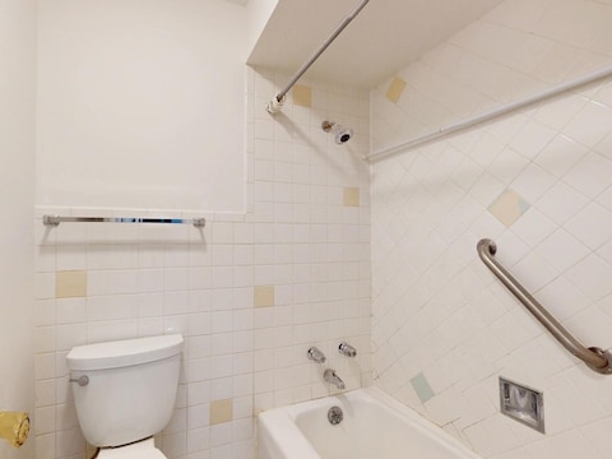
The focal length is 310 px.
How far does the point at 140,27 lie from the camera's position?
122 centimetres

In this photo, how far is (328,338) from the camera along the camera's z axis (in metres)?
1.60

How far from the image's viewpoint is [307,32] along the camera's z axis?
1251 millimetres

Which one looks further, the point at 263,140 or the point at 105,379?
the point at 263,140

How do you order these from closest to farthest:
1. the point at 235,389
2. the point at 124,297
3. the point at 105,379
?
the point at 105,379
the point at 124,297
the point at 235,389

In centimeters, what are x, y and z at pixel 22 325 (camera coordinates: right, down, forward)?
(-93, 32, 89)

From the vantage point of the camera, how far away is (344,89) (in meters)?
1.70

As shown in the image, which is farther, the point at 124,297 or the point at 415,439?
the point at 415,439

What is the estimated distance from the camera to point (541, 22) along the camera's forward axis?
3.63ft

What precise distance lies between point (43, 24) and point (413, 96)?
5.21 feet

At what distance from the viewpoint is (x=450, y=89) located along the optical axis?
1383 millimetres

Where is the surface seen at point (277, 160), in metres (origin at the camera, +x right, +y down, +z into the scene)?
(-0.15, -0.34, 1.49)

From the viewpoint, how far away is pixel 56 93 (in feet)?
3.47

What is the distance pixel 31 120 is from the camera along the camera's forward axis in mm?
979

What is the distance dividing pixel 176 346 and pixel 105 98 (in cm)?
103

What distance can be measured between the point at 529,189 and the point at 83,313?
166 cm

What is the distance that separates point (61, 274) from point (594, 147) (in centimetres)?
179

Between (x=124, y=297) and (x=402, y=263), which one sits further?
(x=402, y=263)

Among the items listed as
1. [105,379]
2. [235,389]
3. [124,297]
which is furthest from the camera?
[235,389]

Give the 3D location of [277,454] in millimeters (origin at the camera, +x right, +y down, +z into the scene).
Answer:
(-120, 869, 1171)

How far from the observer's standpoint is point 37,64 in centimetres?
103

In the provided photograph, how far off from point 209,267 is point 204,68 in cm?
91

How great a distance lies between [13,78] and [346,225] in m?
1.46
